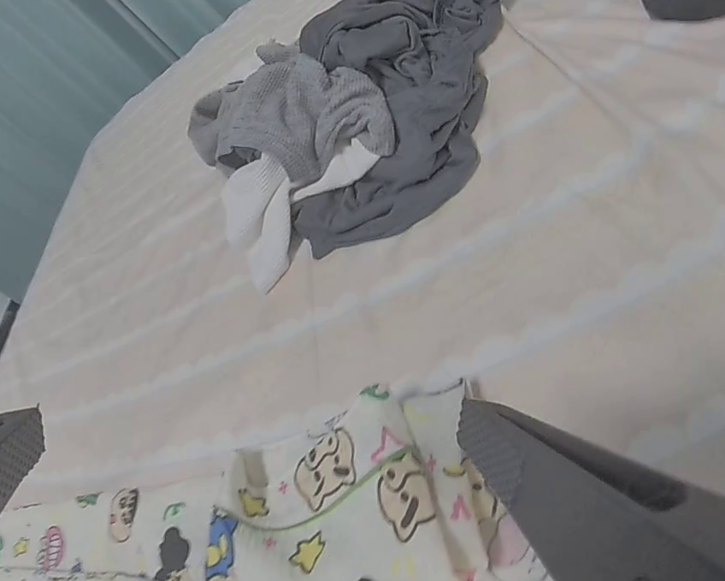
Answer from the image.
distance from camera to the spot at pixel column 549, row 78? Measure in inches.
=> 12.8
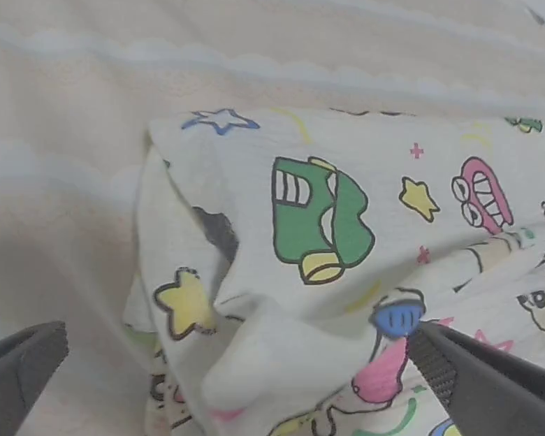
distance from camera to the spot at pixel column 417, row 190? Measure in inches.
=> 6.4
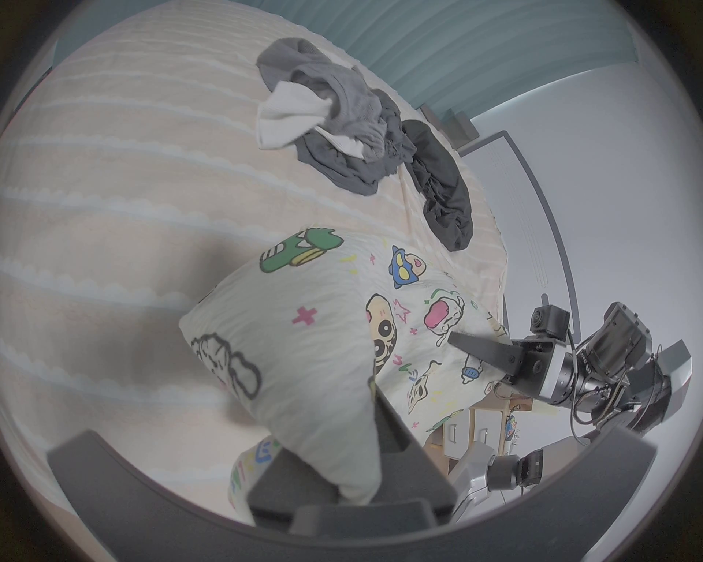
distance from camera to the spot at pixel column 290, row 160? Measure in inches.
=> 9.0
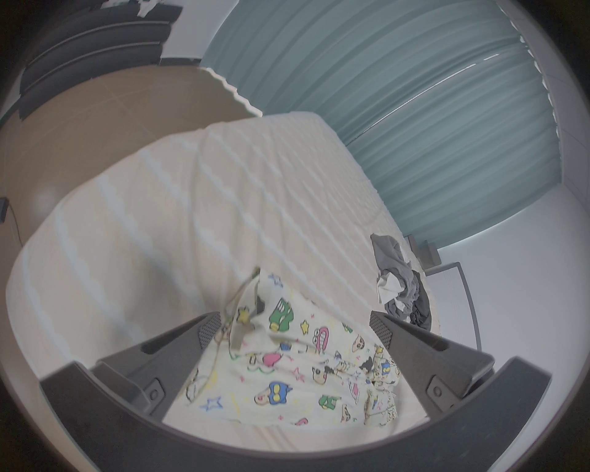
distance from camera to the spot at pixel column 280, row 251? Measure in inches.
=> 11.0
